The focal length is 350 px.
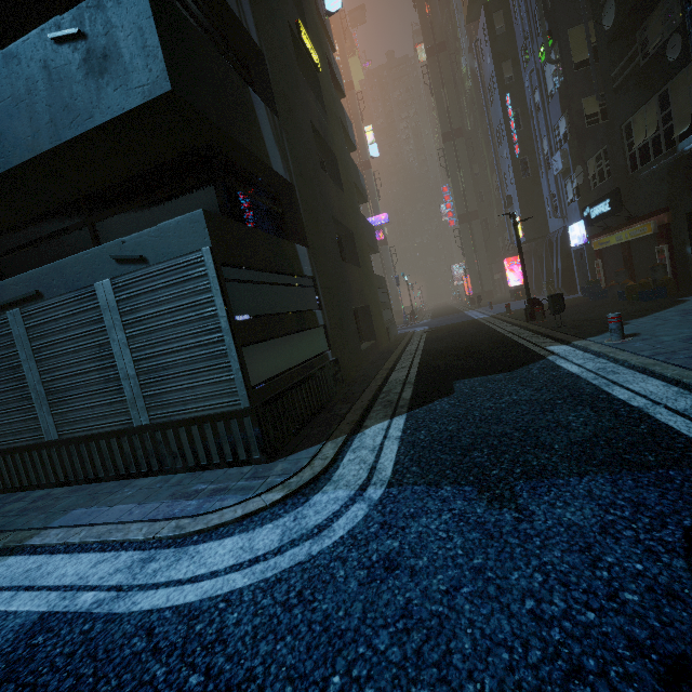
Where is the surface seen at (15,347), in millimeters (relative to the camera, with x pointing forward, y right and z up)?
(5613, -5359, -26)

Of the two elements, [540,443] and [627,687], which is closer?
[627,687]

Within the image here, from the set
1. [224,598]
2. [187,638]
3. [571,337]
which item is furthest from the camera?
[571,337]

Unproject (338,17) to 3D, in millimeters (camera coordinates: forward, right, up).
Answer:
(39406, -800, 37374)

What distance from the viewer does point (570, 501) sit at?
8.74 ft

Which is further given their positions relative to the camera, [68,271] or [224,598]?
[68,271]

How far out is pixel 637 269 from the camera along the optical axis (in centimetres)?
1387

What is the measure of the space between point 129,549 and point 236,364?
225cm

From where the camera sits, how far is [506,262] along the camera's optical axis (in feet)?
122

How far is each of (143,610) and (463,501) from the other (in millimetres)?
2608

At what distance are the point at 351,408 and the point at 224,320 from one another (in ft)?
10.3

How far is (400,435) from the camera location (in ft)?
15.8

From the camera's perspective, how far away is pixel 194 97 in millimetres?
4832

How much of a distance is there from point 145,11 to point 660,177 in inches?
591

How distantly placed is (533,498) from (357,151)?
4489 cm

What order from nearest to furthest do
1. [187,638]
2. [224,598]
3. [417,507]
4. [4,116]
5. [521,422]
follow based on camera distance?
[187,638] → [224,598] → [417,507] → [521,422] → [4,116]

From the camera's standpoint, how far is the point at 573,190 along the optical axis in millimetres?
18219

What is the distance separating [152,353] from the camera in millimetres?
4953

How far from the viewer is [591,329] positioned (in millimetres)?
8875

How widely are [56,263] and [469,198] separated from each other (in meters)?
40.8

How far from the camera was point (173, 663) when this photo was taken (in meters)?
2.04

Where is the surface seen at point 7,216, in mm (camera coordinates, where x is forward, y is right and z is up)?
(6598, -6464, 2464)
